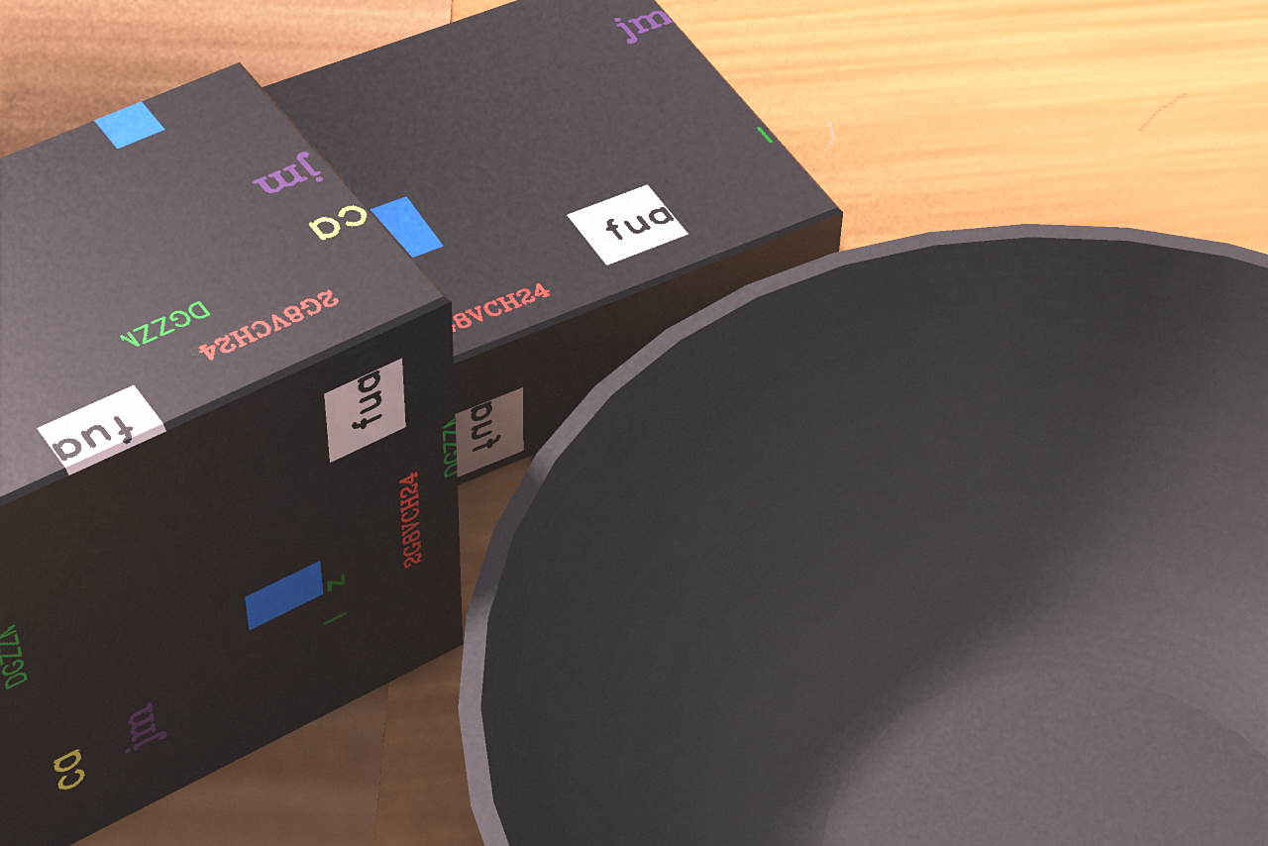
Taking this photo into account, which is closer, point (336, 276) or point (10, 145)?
point (336, 276)

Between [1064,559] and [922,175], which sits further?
[922,175]

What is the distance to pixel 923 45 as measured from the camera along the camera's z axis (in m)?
0.550

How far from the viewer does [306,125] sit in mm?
483

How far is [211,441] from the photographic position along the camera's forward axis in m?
0.380

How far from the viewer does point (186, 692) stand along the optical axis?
413mm

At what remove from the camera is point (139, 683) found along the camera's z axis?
1.327ft

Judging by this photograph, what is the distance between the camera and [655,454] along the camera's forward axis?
0.425 m

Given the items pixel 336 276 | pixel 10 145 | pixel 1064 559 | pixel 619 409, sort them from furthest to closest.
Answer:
pixel 10 145 > pixel 1064 559 > pixel 619 409 > pixel 336 276

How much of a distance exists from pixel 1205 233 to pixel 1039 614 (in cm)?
10.2

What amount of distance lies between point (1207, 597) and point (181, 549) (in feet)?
0.533

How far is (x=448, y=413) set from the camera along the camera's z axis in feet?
1.333

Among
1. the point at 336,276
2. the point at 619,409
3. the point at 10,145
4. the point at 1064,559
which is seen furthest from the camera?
the point at 10,145

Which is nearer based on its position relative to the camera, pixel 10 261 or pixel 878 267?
pixel 10 261

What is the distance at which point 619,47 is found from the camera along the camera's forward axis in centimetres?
49.9

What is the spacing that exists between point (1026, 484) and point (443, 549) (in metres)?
0.094

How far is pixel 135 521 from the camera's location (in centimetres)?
38.1

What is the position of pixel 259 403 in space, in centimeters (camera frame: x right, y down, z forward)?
(-5.0, -0.3, 38.0)

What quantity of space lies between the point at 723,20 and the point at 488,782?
0.737 ft

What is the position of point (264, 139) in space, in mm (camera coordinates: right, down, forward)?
(-53, -41, 410)

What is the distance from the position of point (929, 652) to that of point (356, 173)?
0.410 ft

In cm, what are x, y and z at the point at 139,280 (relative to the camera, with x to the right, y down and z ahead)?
(-6.8, -2.0, 39.0)

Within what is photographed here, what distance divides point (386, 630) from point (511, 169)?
0.088 metres
